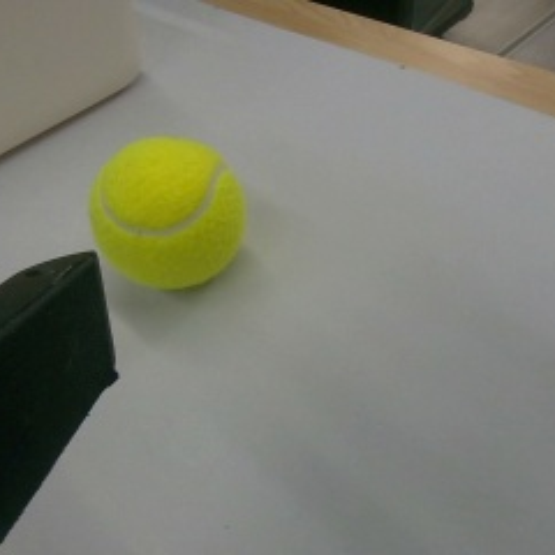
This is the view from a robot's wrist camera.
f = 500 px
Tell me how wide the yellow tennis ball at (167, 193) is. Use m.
It's about 0.061 m across.
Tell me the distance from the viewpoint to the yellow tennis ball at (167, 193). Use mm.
Maybe 195 mm.
